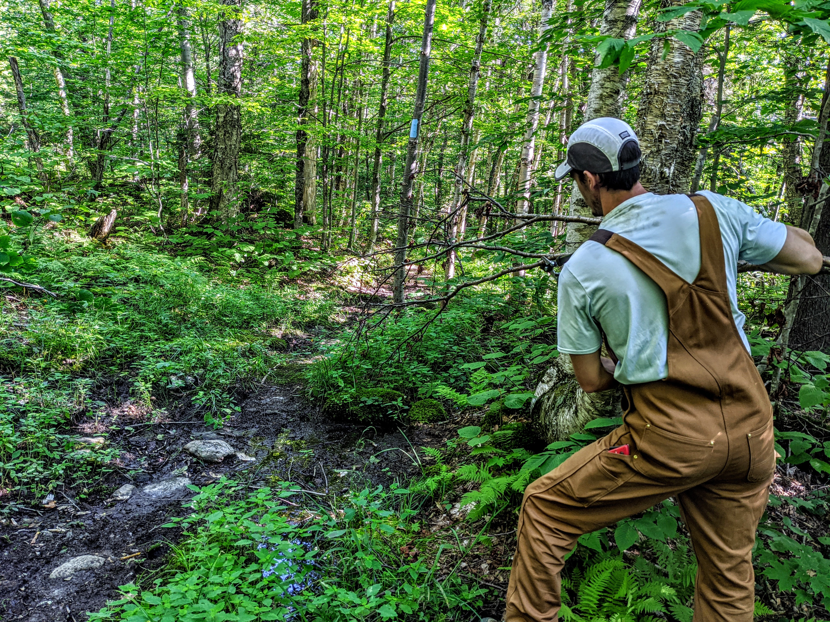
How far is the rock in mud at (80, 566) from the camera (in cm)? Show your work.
Edge pixels: (49, 576), (104, 558)
Real size ≈ 38.8 cm
Size in pixels = √((104 − 49)² + (576 − 558)²) = 58 px
Focal length ≈ 440 px
Depth = focal length × real size / size in pixels = 440 × 38.8 / 58 = 294.3 cm
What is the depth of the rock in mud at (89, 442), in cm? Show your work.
Edge pixels: (74, 441), (106, 440)
Real size ≈ 30.5 cm
Size in pixels = √((106 − 74)² + (441 − 440)²) = 32 px
Depth = focal length × real size / size in pixels = 440 × 30.5 / 32 = 419.4 cm
